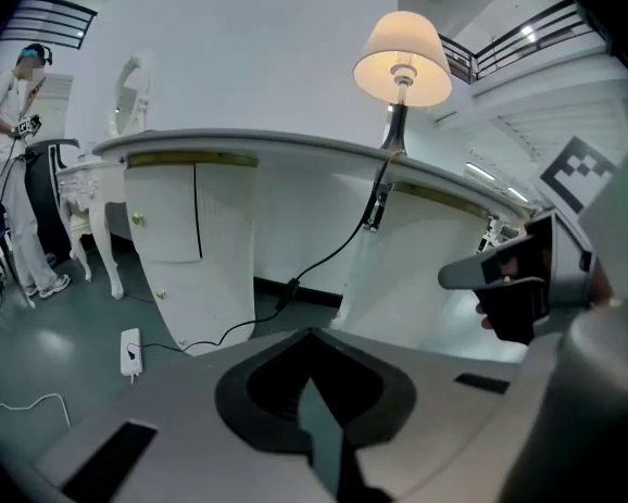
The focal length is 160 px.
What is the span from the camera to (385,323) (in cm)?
42.9

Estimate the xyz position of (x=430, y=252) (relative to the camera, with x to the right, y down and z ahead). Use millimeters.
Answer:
(263, 3, 328)

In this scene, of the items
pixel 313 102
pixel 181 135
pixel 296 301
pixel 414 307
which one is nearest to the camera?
pixel 181 135

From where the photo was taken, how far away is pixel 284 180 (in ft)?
2.35

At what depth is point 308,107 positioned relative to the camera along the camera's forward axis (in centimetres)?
57.5

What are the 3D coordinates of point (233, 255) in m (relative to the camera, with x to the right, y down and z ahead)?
(-0.231, 0.013, 0.437)

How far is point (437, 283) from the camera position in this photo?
13.60 inches

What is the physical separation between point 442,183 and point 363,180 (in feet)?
1.74

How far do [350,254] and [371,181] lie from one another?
0.38 metres

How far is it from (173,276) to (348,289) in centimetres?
84.5

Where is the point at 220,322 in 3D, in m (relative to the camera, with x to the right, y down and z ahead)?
(-0.313, 0.240, 0.479)

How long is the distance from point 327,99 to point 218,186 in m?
0.63

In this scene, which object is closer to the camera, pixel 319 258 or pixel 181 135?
pixel 181 135

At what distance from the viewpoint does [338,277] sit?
908 mm

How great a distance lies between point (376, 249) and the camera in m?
0.47

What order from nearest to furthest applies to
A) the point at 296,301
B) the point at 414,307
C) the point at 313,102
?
the point at 414,307
the point at 313,102
the point at 296,301

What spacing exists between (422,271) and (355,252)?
1.683 ft

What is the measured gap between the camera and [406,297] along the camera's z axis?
37.9cm

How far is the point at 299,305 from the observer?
929mm

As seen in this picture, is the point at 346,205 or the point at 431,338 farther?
the point at 346,205

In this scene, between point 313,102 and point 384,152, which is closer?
point 384,152

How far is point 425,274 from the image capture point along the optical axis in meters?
0.35

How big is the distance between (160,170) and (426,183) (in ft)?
1.60
